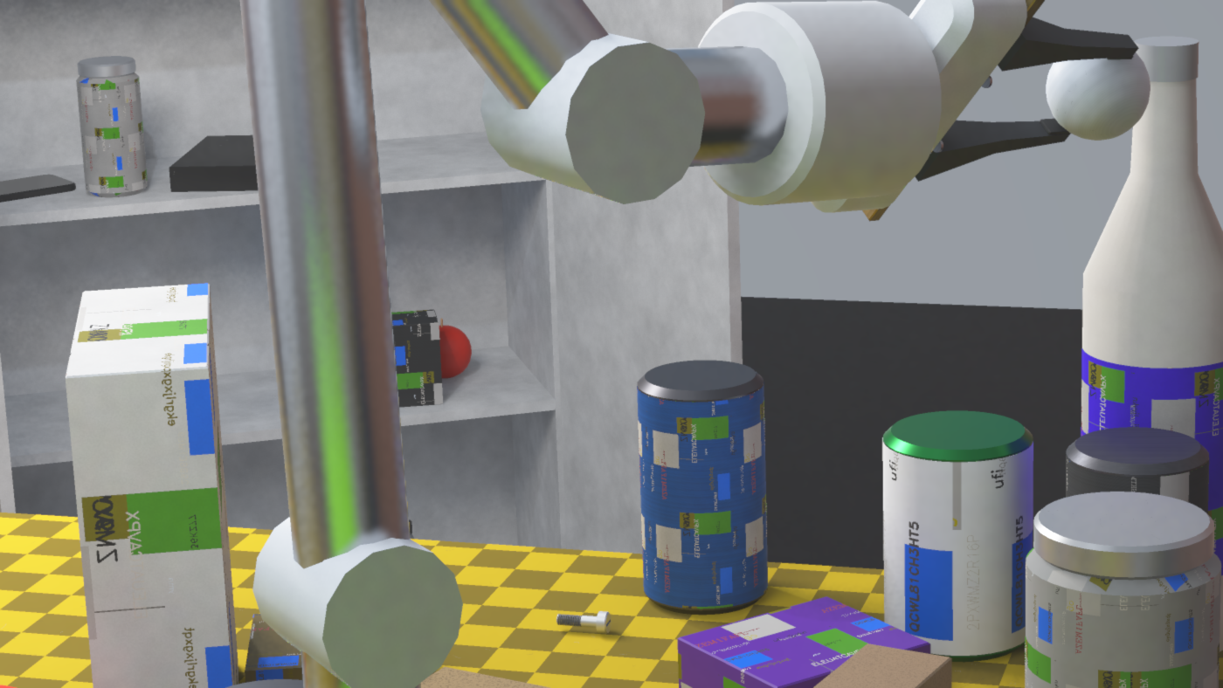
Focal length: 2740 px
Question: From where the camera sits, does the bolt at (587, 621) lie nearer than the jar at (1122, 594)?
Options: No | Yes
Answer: No

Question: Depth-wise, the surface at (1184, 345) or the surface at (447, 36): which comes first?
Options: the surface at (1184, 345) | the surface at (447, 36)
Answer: the surface at (1184, 345)

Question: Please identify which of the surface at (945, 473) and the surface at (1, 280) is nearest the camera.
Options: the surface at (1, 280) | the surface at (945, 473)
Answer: the surface at (945, 473)

